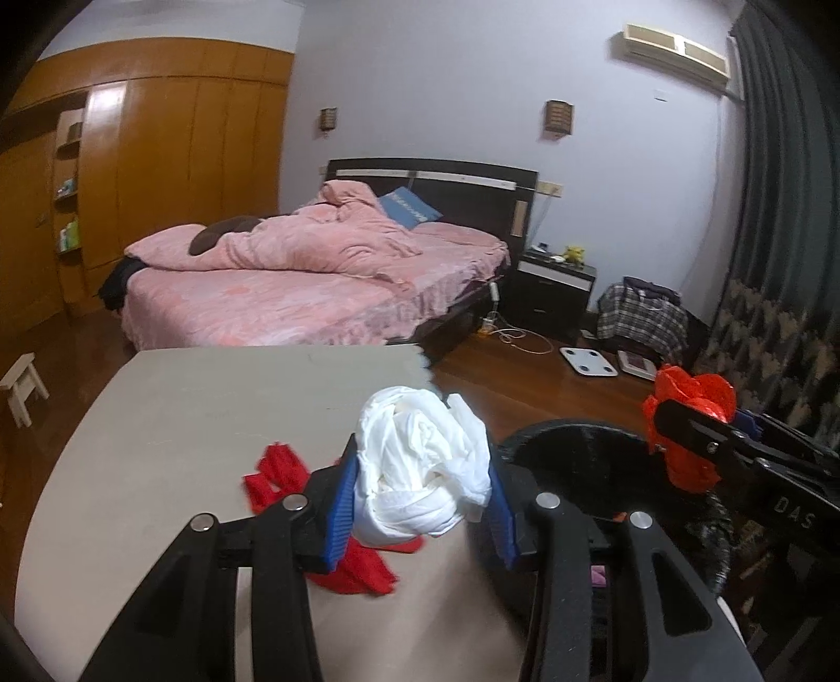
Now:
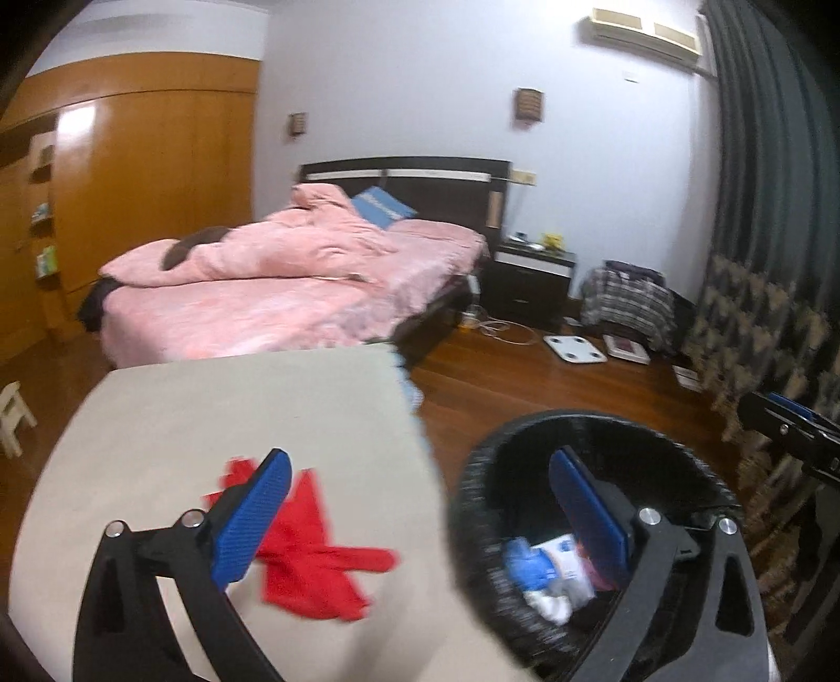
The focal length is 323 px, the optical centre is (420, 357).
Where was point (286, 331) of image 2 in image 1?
[315, 325]
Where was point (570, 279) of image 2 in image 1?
[589, 293]
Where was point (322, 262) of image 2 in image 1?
[351, 260]
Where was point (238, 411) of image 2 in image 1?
[273, 399]
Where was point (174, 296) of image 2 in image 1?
[201, 281]
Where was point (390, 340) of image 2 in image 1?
[412, 340]
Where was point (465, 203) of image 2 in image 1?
[491, 210]
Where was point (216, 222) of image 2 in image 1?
[244, 211]
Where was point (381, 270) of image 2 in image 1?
[407, 271]
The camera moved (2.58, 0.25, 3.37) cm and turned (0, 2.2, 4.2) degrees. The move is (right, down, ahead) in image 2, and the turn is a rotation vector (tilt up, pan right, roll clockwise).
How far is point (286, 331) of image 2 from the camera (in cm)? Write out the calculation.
Match in image 1: (315, 325)
Lens distortion: too large to triangulate
Depth by eye ~ 74.4 cm
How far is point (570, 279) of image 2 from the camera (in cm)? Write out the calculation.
Match in image 1: (589, 293)
Lens distortion: too large to triangulate
Depth by eye ~ 167.9 cm
